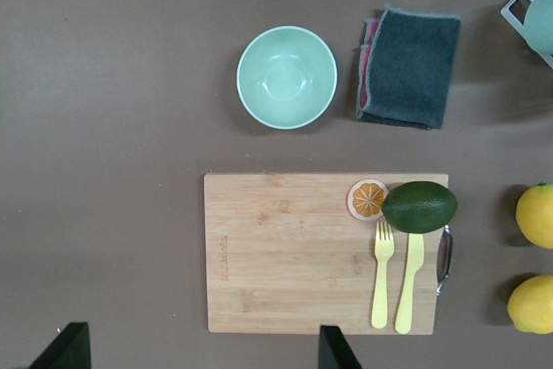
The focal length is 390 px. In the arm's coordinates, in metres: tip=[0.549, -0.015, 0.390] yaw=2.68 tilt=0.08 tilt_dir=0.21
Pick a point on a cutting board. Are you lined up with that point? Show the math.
Cutting board: at (291, 251)
Spot straight below the gripper: (241, 189)
Offset right in the picture: about 0.070 m
Offset up in the picture: about -0.089 m
Picture right, in the arm's axes = (cos(yaw), sin(yaw)) = (cos(2.68), sin(2.68)) = (-0.895, 0.445)
Picture up, in the arm's axes = (-sin(yaw), cos(yaw)) = (-0.445, -0.895)
Move = offset right * picture right + offset up * picture up = 0.070 * (-0.895, 0.445) + (-0.089) * (-0.445, -0.895) = (-0.023, 0.111) m
New position = tip + move = (0.549, -0.015) + (-0.023, 0.111) = (0.526, 0.096) m
Distance to move = sqrt((-0.023)^2 + 0.111^2) = 0.113 m
Lined up (within 0.02 m)? 0.113 >= 0.02, so no
